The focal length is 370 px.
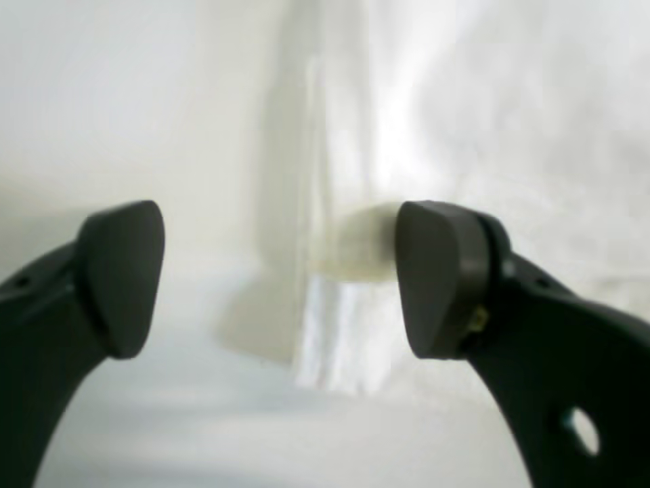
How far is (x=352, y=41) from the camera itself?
0.432ft

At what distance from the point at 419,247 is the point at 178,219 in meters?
0.10

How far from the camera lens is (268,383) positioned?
0.16m

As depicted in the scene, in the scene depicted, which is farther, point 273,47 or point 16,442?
point 273,47

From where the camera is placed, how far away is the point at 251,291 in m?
0.15

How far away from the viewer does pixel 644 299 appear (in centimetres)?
13.6

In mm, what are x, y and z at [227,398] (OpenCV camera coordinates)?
(-46, 72, 166)

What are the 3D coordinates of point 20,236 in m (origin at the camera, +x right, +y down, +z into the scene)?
(-0.149, -0.004, 0.165)

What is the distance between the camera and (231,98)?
0.461 ft

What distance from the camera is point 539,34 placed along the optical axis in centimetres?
12.4

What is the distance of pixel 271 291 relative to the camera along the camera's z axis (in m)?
0.15

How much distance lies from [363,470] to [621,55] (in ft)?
0.59

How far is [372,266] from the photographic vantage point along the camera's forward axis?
0.477 feet

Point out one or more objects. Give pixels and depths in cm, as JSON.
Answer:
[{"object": "T-shirt", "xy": [526, 135], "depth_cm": 13.0}]

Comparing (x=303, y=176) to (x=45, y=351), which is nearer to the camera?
(x=45, y=351)

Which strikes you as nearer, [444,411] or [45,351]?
[45,351]

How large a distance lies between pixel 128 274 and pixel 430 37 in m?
0.12

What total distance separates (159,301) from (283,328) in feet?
0.19
